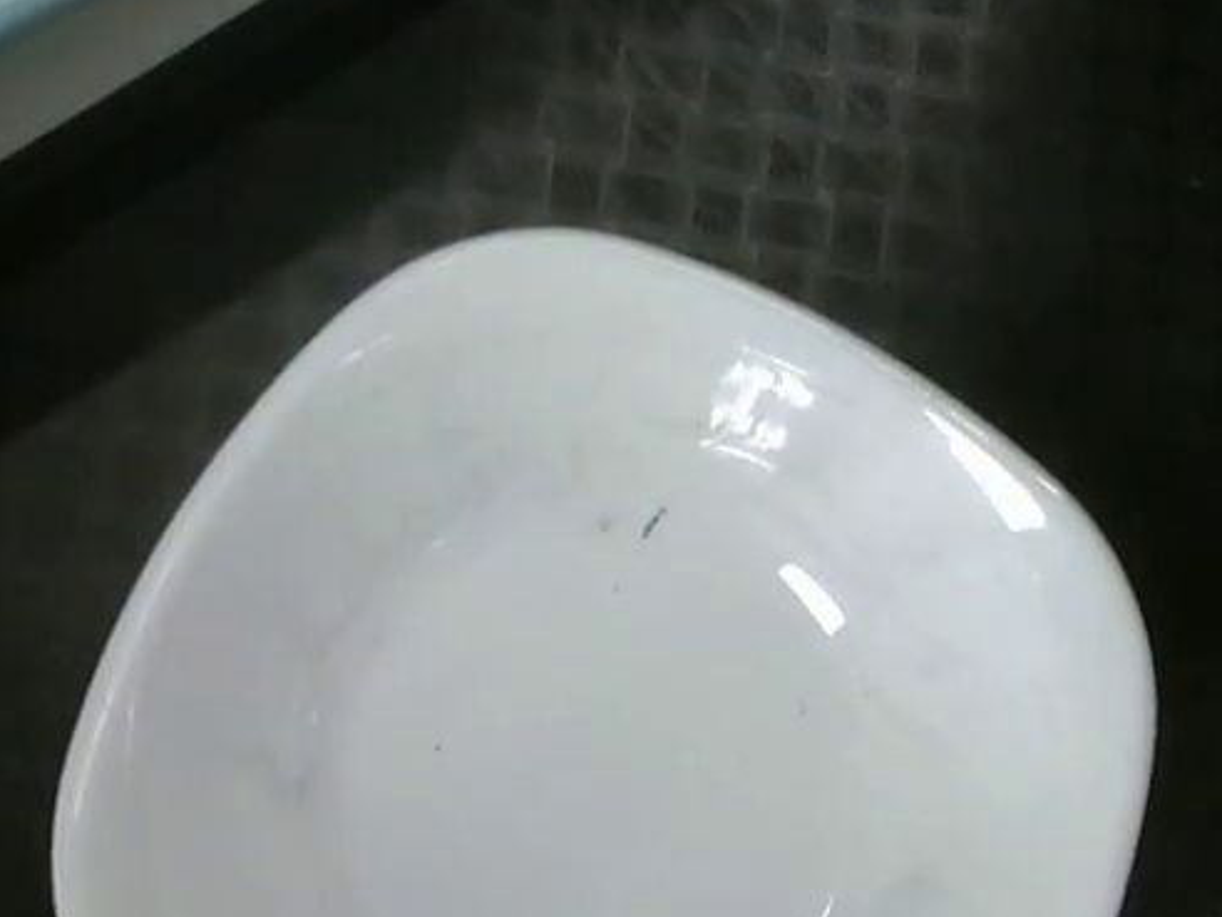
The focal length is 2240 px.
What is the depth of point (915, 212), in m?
0.330
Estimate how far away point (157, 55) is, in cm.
30.4
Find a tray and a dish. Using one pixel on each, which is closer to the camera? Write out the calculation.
Tray: pixel (937, 60), depth ≈ 33.7 cm
Dish: pixel (604, 781), depth ≈ 29.3 cm
Depths: 29.3 < 33.7
Closer: dish
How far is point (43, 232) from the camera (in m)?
0.300
